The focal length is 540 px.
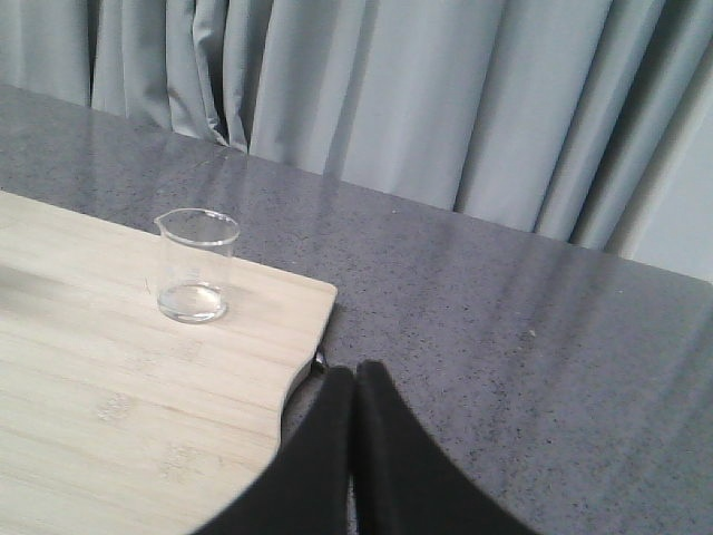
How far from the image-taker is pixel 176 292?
350 millimetres

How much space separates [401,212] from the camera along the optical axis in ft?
2.271

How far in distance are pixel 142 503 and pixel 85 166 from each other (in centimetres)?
45.0

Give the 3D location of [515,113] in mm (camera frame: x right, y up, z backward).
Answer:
(195, 180, -690)

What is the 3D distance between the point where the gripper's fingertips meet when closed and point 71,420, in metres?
0.206

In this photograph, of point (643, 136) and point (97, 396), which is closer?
point (97, 396)

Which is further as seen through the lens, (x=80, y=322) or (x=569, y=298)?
(x=569, y=298)

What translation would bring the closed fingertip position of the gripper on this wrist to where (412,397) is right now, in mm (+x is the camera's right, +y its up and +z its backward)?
(35, -64, -251)

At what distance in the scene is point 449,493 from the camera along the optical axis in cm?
7.1

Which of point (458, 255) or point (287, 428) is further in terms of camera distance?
point (458, 255)

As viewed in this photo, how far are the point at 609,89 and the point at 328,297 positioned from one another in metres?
0.455

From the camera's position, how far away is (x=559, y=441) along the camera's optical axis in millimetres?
363

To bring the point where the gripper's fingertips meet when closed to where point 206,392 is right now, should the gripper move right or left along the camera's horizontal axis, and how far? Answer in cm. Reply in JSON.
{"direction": "left", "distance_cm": 8.5}

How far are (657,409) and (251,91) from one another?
0.582 meters

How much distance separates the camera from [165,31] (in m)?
0.714

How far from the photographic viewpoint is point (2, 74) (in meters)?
0.768

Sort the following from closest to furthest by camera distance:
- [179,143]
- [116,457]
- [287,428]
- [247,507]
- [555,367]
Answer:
[247,507]
[116,457]
[287,428]
[555,367]
[179,143]

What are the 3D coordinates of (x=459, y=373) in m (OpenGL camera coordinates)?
(0.074, -0.088, -0.405)

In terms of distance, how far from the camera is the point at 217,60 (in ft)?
2.307

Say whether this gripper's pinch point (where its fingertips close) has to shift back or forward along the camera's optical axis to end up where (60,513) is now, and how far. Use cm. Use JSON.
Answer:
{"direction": "forward", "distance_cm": 10.3}

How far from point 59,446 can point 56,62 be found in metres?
0.664

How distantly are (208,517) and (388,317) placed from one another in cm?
24.4

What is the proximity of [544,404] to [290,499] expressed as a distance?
1.197 ft

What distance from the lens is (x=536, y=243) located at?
70.2 centimetres

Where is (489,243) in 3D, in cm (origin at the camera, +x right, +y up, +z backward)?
(15.7, 1.5, -66.4)

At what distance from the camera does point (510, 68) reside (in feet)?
2.216

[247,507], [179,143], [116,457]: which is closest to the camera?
[247,507]
